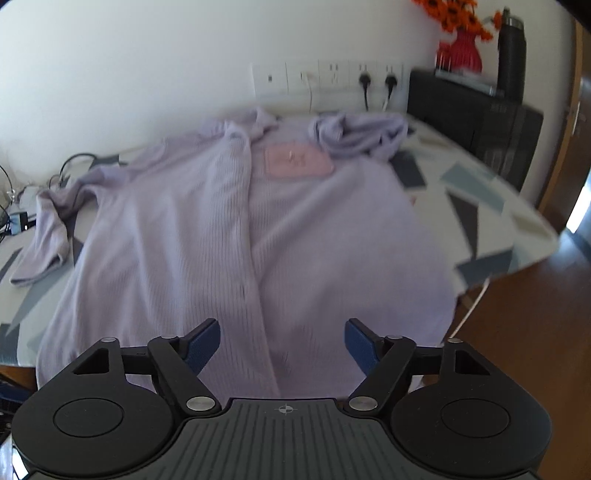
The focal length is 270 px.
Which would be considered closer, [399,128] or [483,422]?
[483,422]

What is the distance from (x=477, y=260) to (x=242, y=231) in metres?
0.282

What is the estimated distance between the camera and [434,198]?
0.370m

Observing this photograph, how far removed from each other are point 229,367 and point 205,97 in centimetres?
65.5

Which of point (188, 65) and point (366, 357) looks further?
point (188, 65)

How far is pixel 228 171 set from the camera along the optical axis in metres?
0.396

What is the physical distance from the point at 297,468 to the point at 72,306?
35.7 cm

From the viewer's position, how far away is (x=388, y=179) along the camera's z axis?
1.254 ft

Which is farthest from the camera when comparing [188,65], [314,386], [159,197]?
[188,65]

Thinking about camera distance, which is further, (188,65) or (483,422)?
(188,65)

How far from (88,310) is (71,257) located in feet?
0.477

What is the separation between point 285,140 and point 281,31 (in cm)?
33.2

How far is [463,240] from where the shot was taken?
0.992 feet

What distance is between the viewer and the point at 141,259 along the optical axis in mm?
290

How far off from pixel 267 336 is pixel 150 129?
0.659 m

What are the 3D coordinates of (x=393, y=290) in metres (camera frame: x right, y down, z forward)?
(0.111, 0.033, 0.257)

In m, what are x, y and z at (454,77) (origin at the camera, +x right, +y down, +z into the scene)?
(0.395, -0.411, 0.442)

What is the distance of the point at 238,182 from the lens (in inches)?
14.52

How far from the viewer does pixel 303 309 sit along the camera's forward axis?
24.7 cm

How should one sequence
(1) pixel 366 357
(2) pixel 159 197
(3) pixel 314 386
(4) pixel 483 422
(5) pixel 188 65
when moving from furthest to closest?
(5) pixel 188 65
(2) pixel 159 197
(3) pixel 314 386
(1) pixel 366 357
(4) pixel 483 422

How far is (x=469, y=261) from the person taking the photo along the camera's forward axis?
0.910 ft

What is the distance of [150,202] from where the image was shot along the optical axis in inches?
14.58

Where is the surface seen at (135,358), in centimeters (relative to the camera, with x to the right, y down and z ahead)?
(-4.9, 3.4, 7.9)
